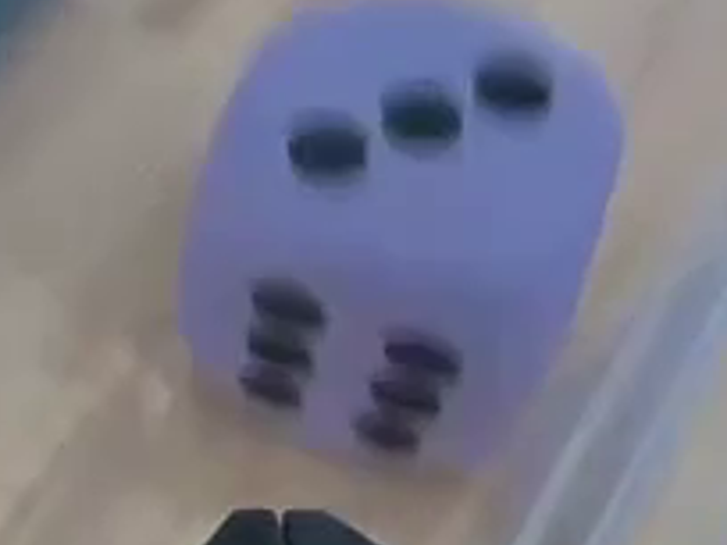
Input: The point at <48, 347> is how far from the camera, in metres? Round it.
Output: 0.29 m
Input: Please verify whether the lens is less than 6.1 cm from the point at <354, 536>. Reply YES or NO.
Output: NO
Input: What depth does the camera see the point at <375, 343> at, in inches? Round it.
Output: 9 in
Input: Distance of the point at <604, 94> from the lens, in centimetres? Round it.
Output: 25 cm
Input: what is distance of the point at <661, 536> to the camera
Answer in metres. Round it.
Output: 0.29 m
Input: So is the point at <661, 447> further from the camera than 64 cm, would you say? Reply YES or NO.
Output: NO
